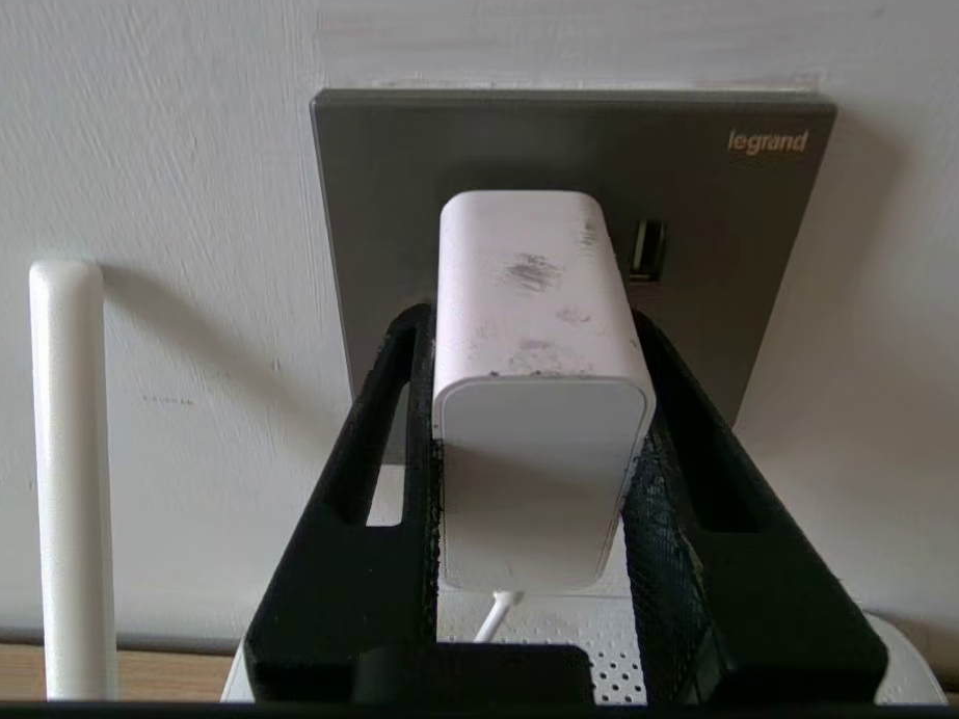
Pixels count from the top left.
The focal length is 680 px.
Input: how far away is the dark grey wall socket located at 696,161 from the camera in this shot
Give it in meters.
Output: 0.116
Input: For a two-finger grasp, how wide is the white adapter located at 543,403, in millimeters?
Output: 29
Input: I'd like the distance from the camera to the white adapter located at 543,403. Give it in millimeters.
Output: 90
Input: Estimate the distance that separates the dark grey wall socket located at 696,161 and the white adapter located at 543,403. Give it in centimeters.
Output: 5.6
